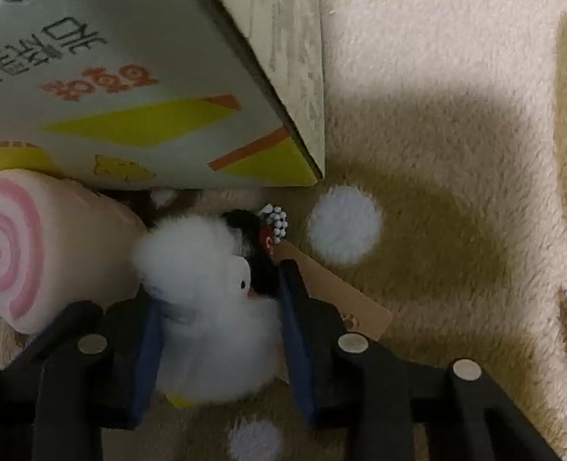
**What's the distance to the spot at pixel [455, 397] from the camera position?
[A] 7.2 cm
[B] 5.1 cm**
[A] 7.2 cm

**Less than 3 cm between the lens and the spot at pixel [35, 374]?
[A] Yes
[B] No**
[B] No

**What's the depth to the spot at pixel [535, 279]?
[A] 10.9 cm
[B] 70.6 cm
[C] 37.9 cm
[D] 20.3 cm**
[A] 10.9 cm

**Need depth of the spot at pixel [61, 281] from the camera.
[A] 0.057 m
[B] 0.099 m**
[B] 0.099 m

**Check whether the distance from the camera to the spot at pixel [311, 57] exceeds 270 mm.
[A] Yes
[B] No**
[B] No

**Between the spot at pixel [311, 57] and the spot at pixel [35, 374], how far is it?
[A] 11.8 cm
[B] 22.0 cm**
[A] 11.8 cm

